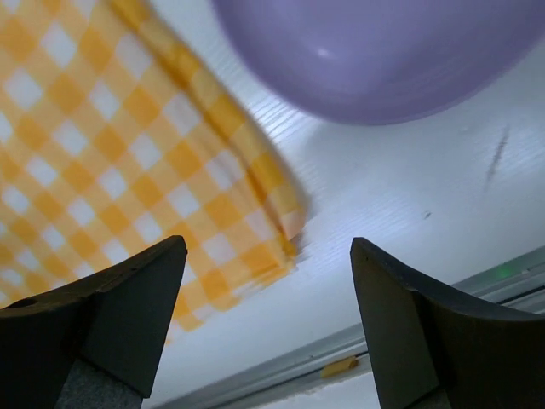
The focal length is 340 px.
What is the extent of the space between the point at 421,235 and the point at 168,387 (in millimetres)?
343

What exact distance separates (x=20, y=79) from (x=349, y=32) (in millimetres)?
273

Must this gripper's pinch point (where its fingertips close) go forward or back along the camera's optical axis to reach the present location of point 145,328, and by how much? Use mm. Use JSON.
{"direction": "back", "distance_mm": 41}

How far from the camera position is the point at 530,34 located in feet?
0.595

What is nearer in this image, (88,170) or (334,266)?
(334,266)

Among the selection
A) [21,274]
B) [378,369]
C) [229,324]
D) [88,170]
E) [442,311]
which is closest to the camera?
[442,311]

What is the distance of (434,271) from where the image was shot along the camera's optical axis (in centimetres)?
25.6

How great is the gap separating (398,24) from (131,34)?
0.183 meters

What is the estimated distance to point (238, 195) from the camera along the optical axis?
26.0 cm

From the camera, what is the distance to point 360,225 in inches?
10.12

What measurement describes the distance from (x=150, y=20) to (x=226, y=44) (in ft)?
0.192

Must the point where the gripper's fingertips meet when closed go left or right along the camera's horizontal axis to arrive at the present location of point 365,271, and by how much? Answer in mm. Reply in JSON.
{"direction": "right", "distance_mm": 38}

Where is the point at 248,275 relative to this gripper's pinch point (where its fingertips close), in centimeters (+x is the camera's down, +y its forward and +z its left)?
(4.4, 13.7, 2.1)

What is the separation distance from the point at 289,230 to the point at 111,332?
0.586 feet

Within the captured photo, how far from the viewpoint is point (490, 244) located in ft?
0.777

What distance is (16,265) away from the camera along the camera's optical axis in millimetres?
371

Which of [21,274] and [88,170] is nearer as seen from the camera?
[88,170]

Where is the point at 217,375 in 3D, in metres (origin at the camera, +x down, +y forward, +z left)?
(0.191, 0.365, 0.069)

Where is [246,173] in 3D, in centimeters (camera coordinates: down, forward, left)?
(-2.2, 25.4, 2.5)

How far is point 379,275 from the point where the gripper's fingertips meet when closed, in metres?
0.056

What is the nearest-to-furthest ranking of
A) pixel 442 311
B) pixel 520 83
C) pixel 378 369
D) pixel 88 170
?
pixel 442 311 < pixel 378 369 < pixel 520 83 < pixel 88 170

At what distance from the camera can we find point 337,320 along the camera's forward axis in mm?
296

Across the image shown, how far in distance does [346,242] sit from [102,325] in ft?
0.678

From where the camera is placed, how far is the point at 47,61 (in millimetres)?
268

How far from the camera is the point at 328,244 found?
27.0 centimetres

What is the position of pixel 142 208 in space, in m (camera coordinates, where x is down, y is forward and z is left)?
(0.006, 0.298, 0.123)

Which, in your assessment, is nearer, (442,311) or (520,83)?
(442,311)
